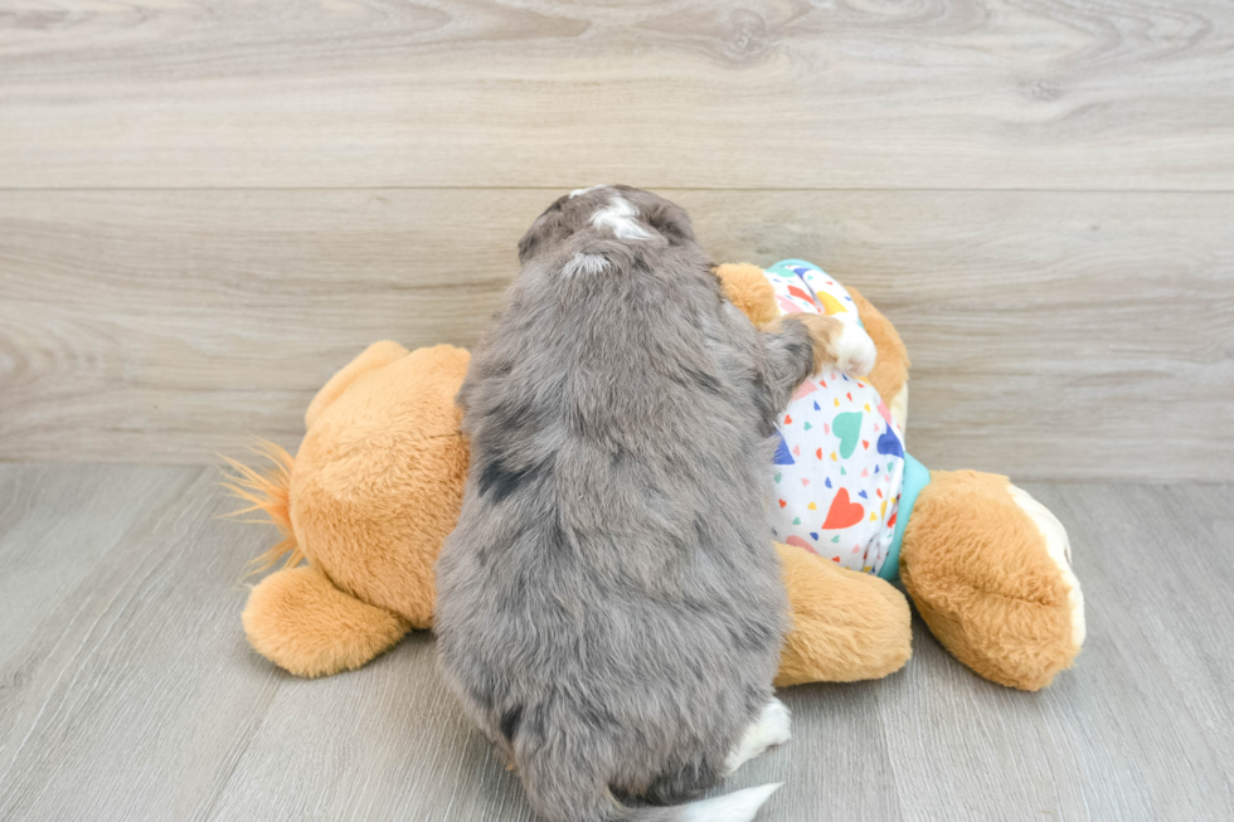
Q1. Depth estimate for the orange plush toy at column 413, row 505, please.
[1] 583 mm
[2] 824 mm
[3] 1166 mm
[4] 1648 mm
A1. 1

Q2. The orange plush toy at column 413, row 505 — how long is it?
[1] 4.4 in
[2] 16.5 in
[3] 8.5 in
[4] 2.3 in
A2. 2

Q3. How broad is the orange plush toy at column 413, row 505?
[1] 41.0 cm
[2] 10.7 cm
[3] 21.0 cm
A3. 3

